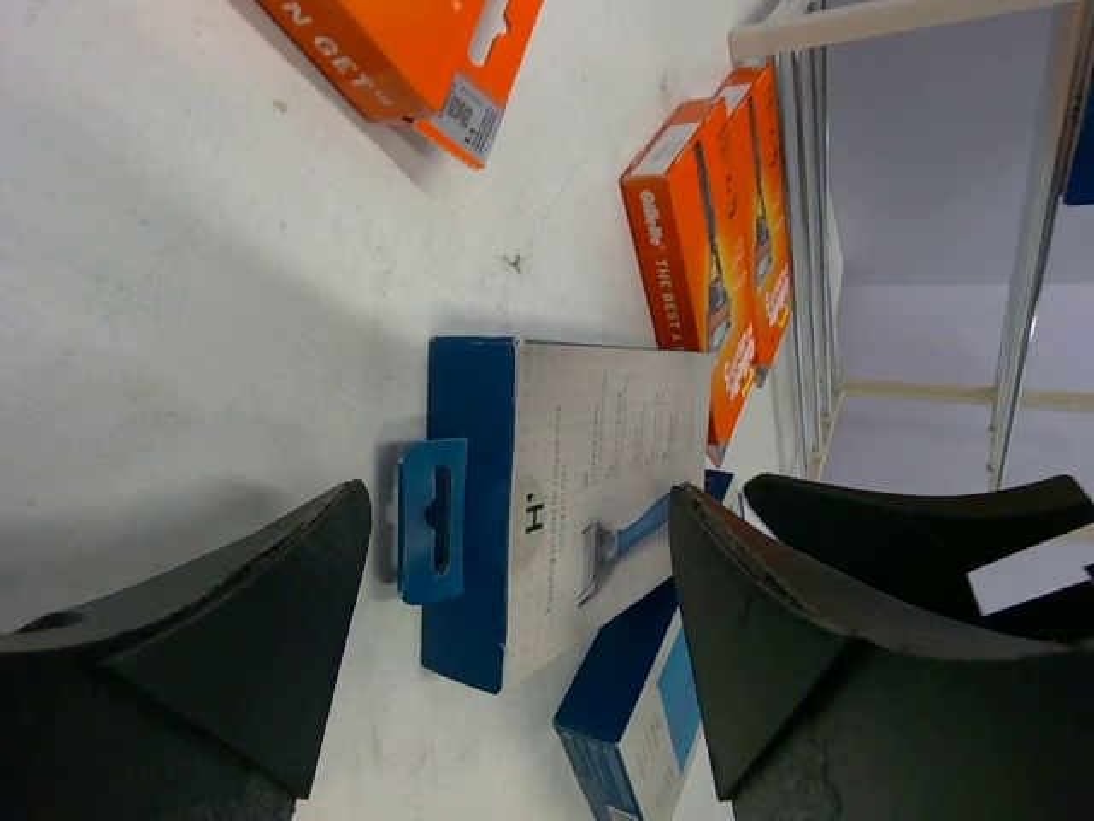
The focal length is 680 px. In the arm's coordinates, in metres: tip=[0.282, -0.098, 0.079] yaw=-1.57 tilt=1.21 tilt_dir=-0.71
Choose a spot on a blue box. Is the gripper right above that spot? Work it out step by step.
Blue box: at (628, 714)
Going straight down, the gripper lands at: (316, 466)
Gap right in the image ≈ 0.148 m
Gap up in the image ≈ -0.133 m
Image right, in the arm's axes = (cos(yaw), sin(yaw)) = (cos(-1.57), sin(-1.57)) = (0.001, -1.000)
Image up, in the arm's axes = (-sin(yaw), cos(yaw)) = (1.000, 0.001)
Move = gap right × image right + gap up × image up = 0.148 × (0.001, -1.000) + (-0.133) × (1.000, 0.001) = (-0.133, -0.148) m
New position = tip + move = (0.282, -0.098) + (-0.133, -0.148) = (0.149, -0.246) m
Distance to move = √((-0.133)² + (-0.148)²) = 0.199 m
Lined up (within 0.02 m)? 0.199 ≥ 0.02, so no
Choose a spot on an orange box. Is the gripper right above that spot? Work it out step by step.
Orange box: at (681, 197)
Going straight down, the gripper lands at: (316, 466)
Gap right in the image ≈ 0.195 m
Gap up in the image ≈ 0.106 m
Image right, in the arm's axes = (cos(yaw), sin(yaw)) = (cos(-1.57), sin(-1.57)) = (0.001, -1.000)
Image up, in the arm's axes = (-sin(yaw), cos(yaw)) = (1.000, 0.001)
Move = gap right × image right + gap up × image up = 0.195 × (0.001, -1.000) + 0.106 × (1.000, 0.001) = (0.106, -0.195) m
New position = tip + move = (0.282, -0.098) + (0.106, -0.195) = (0.388, -0.293) m
Distance to move = √(0.106² + (-0.195)²) = 0.222 m
Lined up (within 0.02 m)? 0.222 ≥ 0.02, so no
